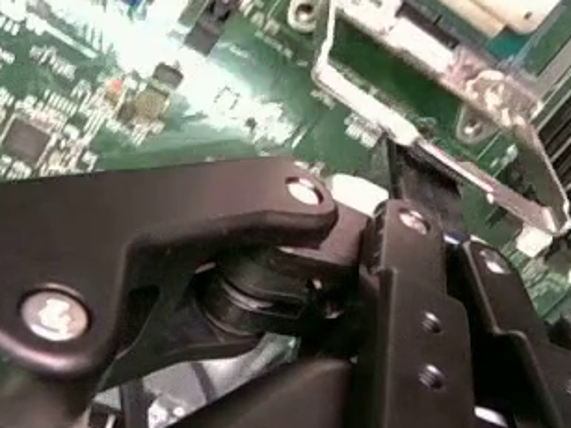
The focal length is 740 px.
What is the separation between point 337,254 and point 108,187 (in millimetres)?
40

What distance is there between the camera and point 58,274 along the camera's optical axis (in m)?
0.078

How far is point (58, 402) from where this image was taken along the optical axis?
71 mm

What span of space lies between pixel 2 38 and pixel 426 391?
0.159 meters

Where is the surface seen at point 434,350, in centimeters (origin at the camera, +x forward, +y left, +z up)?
(9.0, -1.9, -1.7)

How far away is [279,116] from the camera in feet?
0.668

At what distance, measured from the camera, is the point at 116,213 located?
91 millimetres

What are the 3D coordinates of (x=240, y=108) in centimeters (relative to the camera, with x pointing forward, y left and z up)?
(20.3, 1.2, 2.9)

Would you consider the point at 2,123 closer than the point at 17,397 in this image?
No

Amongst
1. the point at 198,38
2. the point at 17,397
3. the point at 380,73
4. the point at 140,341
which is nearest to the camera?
the point at 17,397

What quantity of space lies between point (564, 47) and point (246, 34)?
8.4 cm

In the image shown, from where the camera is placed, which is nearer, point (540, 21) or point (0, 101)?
point (540, 21)

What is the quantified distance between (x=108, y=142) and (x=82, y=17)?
0.035 meters

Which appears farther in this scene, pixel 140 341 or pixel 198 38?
pixel 198 38

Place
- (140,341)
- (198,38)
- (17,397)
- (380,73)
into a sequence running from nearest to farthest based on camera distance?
(17,397) < (140,341) < (198,38) < (380,73)

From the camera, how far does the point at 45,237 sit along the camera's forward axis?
82 millimetres

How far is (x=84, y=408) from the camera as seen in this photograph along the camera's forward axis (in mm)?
75

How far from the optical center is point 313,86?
0.199 metres

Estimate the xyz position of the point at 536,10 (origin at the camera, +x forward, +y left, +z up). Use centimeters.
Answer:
(17.7, -6.2, 5.1)

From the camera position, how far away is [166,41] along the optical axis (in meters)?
0.195

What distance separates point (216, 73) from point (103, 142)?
38 millimetres

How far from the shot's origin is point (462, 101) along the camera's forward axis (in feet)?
0.649

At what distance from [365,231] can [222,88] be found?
8.7 centimetres
